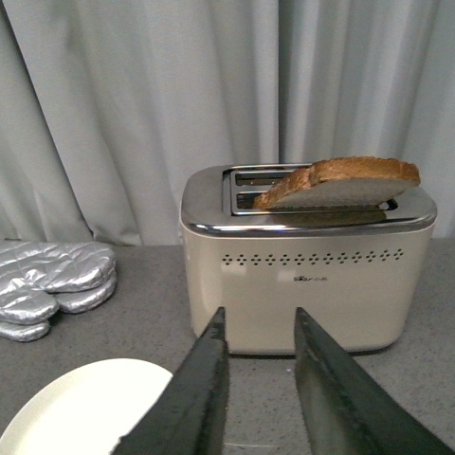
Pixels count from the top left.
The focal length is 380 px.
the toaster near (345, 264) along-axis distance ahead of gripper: 0.216 m
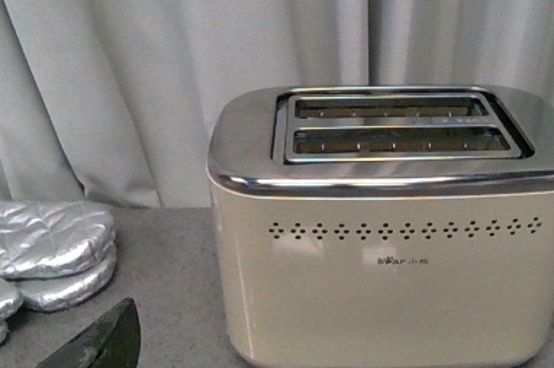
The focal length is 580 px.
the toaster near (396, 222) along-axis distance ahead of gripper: 0.214 m
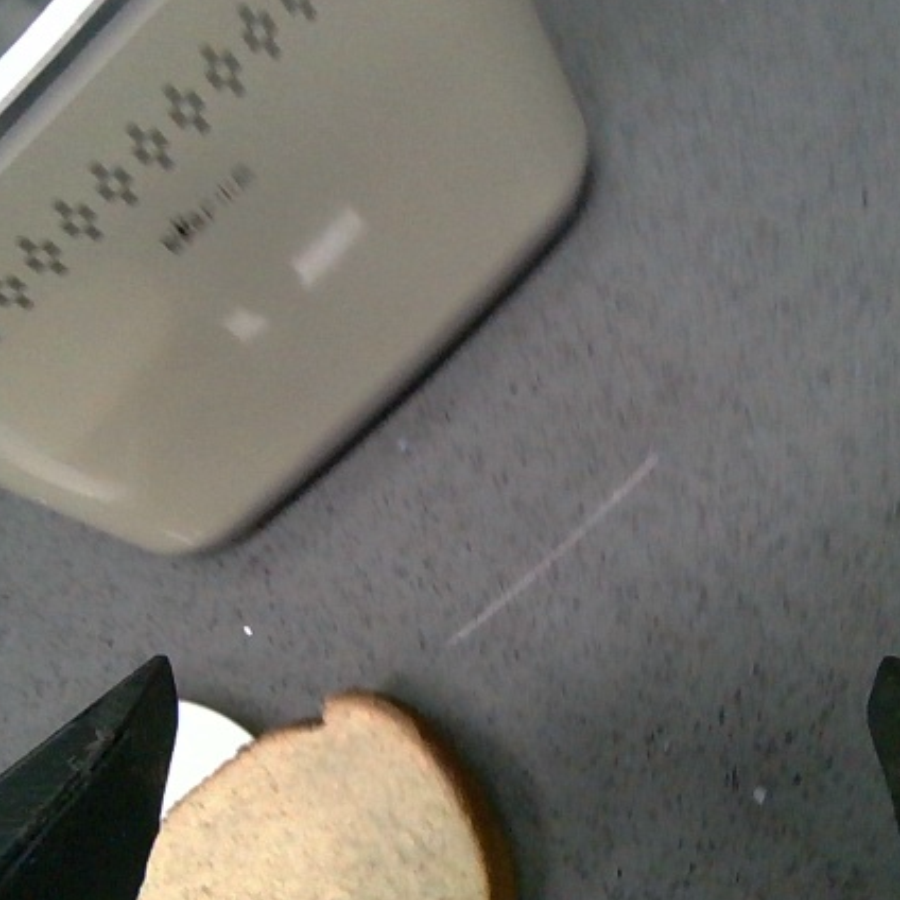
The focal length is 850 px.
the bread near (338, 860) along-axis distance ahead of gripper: 0.080 m
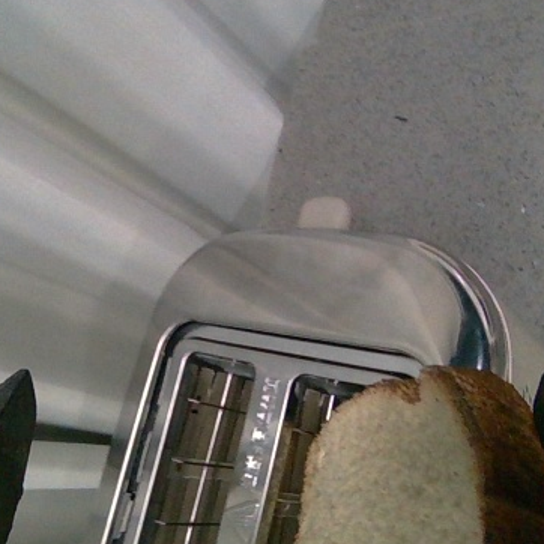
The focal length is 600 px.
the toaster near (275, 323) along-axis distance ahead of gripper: 0.110 m
